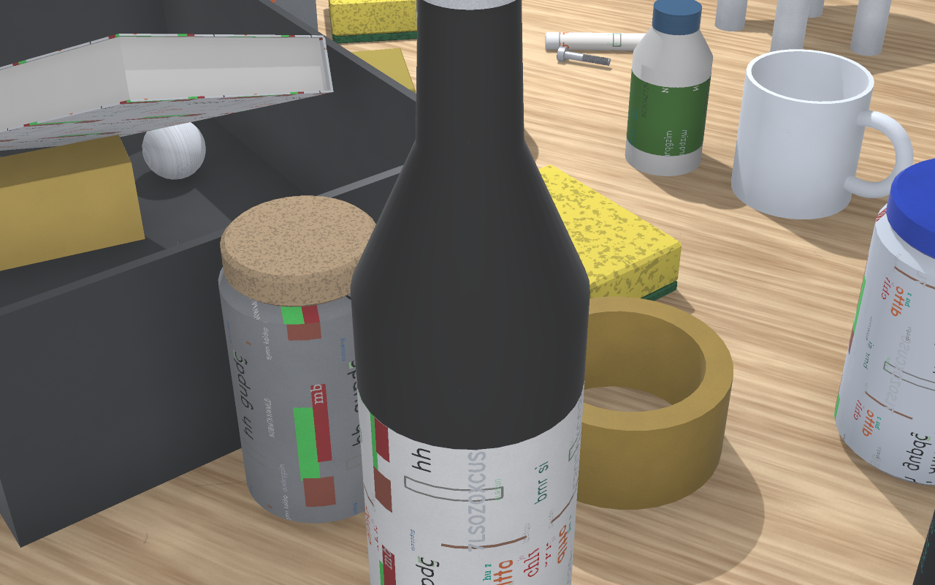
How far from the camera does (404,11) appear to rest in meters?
0.988

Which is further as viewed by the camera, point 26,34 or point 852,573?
point 26,34

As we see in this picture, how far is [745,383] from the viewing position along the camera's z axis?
2.132 feet

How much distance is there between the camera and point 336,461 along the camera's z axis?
1.780 ft

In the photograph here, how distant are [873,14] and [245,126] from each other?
0.482m

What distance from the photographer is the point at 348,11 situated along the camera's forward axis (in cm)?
98.1

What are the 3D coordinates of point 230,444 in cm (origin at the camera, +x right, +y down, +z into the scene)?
(-11.4, 7.3, 60.5)

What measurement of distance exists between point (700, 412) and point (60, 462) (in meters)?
0.282

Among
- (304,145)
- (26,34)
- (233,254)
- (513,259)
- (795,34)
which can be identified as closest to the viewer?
(513,259)

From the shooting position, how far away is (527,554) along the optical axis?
423 millimetres

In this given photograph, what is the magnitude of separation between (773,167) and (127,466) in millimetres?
423

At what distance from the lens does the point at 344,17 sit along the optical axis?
3.227 feet

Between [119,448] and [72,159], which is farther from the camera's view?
[72,159]

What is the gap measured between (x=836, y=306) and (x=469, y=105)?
1.373ft

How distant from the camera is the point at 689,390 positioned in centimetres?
61.8

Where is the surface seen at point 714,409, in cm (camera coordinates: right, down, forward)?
(11.0, 5.2, 56.2)

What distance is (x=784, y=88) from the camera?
808 millimetres
